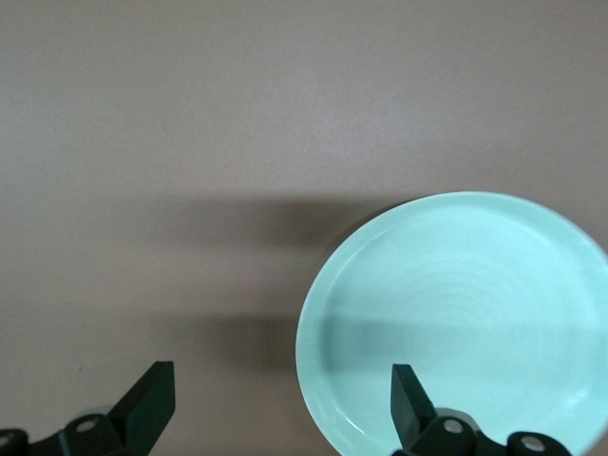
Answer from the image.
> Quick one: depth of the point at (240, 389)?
23.5 cm from the camera.
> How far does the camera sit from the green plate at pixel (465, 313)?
Close to 21.6 cm.
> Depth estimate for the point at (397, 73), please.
Estimated at 20.2 cm.
